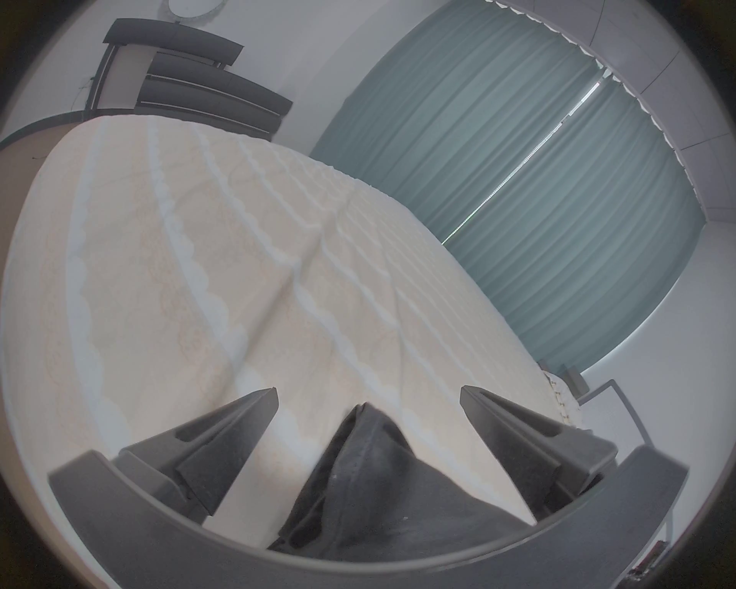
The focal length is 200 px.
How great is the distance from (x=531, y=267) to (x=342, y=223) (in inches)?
61.68

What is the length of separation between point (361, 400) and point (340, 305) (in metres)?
0.085

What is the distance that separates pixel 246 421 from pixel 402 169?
5.950ft

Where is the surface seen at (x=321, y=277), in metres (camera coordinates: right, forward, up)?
(-0.043, 0.188, 0.017)

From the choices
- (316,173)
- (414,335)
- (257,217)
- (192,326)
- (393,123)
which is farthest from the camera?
(393,123)

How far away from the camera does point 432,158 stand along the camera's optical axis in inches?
52.70

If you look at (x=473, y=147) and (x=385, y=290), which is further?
(x=473, y=147)

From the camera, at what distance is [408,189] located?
1.498m

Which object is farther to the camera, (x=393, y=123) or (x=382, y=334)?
(x=393, y=123)

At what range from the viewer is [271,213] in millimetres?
199

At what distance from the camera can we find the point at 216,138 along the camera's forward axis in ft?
0.708

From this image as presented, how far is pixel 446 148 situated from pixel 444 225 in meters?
0.621

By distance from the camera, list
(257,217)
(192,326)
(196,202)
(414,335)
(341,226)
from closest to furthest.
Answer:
(192,326) → (196,202) → (257,217) → (414,335) → (341,226)

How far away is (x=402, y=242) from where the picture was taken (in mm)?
499

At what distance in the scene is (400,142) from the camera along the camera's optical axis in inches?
55.30

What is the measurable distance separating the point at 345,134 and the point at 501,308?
208.8 centimetres

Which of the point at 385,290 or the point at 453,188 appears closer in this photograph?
the point at 385,290

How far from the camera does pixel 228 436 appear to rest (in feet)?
0.167

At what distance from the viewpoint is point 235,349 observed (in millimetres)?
98

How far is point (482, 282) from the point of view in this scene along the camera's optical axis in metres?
1.419

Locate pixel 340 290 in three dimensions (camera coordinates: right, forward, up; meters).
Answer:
(-0.026, 0.196, 0.005)

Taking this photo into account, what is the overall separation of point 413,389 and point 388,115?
2034mm

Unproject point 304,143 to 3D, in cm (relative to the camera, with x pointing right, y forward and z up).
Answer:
(-63.3, 166.5, 152.9)
